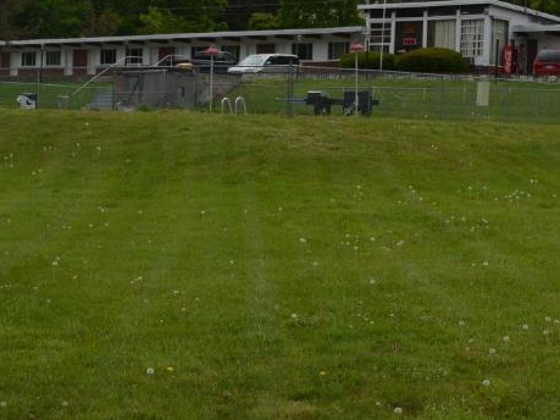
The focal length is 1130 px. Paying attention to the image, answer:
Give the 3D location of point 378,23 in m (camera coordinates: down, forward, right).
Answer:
(-9.68, 58.13, 5.15)

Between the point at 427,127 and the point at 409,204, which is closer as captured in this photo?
the point at 409,204

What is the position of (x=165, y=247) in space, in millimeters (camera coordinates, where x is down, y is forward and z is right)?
(459, 14039, -1419)

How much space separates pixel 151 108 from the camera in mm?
32534

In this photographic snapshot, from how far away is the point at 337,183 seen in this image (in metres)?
20.5

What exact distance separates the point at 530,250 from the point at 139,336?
6218 millimetres

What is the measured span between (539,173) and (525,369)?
539 inches

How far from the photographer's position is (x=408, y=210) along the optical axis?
17493 mm

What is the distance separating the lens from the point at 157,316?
10271 mm

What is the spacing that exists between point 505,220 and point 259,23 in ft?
208

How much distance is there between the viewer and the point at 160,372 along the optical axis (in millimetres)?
8626

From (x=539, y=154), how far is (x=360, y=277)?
13.1m

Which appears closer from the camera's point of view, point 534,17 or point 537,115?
point 537,115

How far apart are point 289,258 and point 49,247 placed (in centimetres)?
297

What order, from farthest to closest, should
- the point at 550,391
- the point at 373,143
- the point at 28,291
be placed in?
1. the point at 373,143
2. the point at 28,291
3. the point at 550,391

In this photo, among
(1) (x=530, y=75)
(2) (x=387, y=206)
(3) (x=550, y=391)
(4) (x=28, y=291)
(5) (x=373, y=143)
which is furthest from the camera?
(1) (x=530, y=75)

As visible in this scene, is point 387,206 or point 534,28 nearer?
point 387,206

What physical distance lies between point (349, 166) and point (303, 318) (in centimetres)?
1189

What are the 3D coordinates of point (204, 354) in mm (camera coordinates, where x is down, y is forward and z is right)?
(1160, 9122, -606)

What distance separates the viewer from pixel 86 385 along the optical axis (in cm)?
834

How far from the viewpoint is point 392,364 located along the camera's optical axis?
8900mm

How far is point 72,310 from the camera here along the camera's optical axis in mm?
10474

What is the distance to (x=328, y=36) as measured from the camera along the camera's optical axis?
203ft
